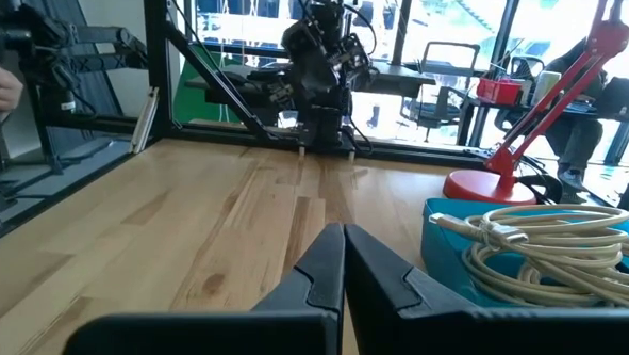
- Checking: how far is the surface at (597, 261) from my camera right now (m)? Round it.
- Roughly 0.30 metres.
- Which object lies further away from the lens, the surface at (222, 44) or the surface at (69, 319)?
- It's the surface at (222, 44).
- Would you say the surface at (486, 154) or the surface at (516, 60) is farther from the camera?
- The surface at (516, 60) sits farther back.
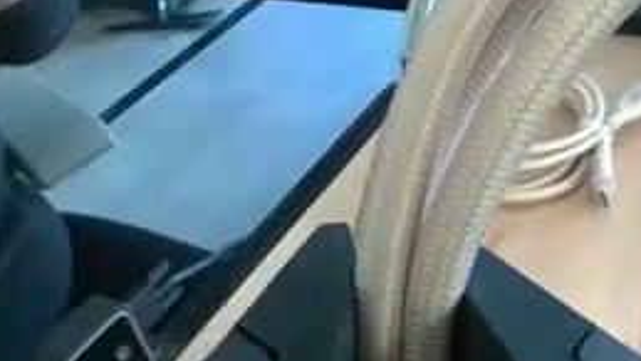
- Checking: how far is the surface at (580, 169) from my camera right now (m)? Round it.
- Roughly 0.49 metres.
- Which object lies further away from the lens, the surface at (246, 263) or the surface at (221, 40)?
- It's the surface at (221, 40).
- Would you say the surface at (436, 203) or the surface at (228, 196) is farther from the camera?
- The surface at (228, 196) sits farther back.
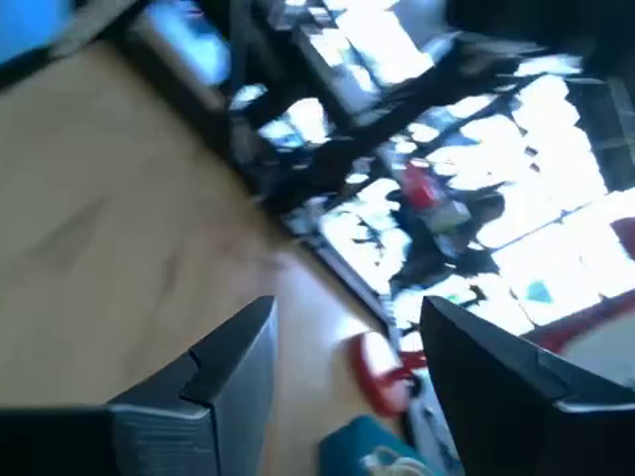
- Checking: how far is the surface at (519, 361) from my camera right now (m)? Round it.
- Roughly 0.07 metres.
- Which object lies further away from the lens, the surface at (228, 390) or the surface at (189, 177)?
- It's the surface at (189, 177).
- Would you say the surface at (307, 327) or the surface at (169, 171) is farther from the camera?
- The surface at (307, 327) sits farther back.
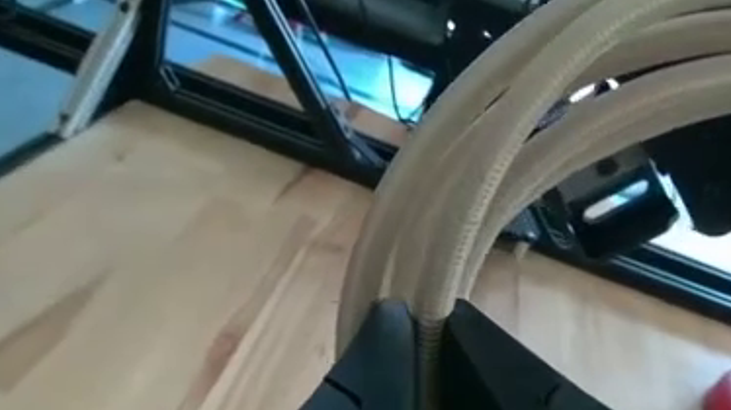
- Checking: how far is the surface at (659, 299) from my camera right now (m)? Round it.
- Roughly 0.61 metres.
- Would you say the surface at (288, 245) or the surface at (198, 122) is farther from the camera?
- The surface at (198, 122) sits farther back.
